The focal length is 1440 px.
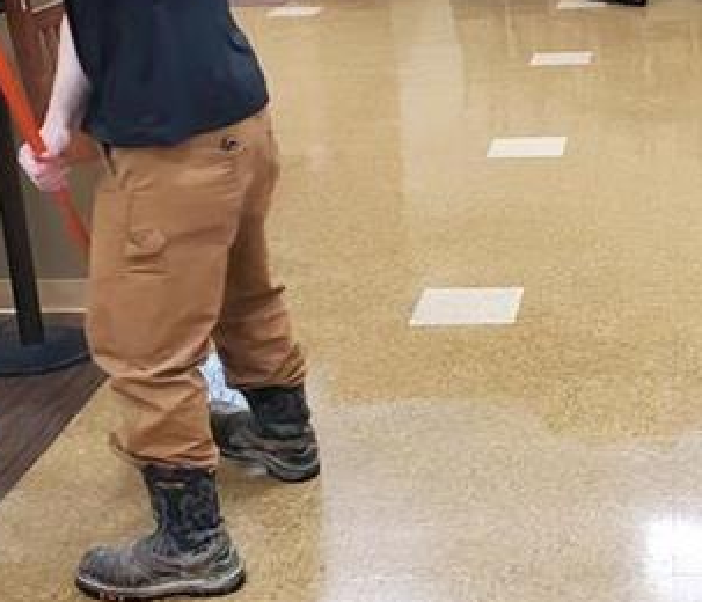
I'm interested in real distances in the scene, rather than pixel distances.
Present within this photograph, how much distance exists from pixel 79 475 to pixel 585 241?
5.21ft

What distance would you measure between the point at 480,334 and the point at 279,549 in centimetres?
96

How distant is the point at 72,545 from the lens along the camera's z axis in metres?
2.55

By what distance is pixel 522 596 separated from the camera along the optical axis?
223 cm

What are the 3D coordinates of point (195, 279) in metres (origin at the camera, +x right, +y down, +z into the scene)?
(-0.23, -0.03, 2.18)

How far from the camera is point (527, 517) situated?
8.08 feet

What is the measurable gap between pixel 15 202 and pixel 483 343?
42.6 inches

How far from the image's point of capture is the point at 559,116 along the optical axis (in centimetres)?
512

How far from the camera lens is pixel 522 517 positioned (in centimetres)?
247

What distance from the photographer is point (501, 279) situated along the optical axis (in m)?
3.57

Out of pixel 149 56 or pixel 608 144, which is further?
pixel 608 144

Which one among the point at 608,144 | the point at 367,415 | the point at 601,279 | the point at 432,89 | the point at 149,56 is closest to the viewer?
the point at 149,56

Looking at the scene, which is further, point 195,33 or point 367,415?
point 367,415

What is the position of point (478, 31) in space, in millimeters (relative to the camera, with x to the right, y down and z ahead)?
(611, -1292, 6834)

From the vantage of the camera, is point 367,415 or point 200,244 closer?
point 200,244

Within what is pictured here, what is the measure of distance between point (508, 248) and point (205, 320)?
5.53 feet

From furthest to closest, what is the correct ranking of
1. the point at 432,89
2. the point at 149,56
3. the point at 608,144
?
1. the point at 432,89
2. the point at 608,144
3. the point at 149,56

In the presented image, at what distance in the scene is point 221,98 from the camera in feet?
6.93

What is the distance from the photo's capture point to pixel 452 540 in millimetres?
2412

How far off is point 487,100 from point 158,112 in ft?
11.5

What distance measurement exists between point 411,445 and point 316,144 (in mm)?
2379

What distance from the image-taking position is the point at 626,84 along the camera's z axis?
556cm

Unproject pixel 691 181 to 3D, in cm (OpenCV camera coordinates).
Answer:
(102, -36, 422)
